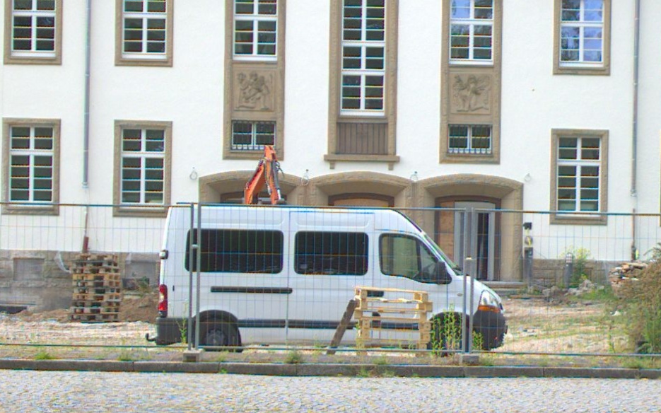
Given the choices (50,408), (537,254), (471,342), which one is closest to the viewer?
(50,408)

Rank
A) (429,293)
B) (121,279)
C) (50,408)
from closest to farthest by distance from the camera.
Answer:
(50,408)
(429,293)
(121,279)

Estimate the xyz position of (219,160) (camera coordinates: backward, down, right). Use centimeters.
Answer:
(-6520, -123, -298)

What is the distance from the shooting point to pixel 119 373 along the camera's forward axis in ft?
85.5

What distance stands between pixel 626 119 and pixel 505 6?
4.46 m

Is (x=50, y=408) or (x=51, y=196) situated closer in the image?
(x=50, y=408)

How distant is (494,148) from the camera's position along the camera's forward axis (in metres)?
65.0

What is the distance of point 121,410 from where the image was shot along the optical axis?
69.4ft

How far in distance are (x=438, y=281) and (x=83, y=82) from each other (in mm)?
33049

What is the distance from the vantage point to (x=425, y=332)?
110ft

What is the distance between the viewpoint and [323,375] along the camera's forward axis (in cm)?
2607

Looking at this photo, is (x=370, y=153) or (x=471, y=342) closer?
(x=471, y=342)

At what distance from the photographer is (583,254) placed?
6497 centimetres

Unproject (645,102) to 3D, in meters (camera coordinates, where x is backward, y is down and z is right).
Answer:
(-64.96, -2.77, 8.46)

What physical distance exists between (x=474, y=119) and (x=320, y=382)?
4094cm

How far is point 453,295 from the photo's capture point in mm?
33441

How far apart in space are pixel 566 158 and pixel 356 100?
5.84 metres

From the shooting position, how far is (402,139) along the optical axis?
65263 millimetres

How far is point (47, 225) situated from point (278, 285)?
2948 centimetres

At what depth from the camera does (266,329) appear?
36.6 metres

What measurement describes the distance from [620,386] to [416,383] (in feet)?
7.04

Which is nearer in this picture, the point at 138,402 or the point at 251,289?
the point at 138,402

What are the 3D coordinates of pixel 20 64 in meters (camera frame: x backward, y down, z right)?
(-65.33, -3.75, -8.30)
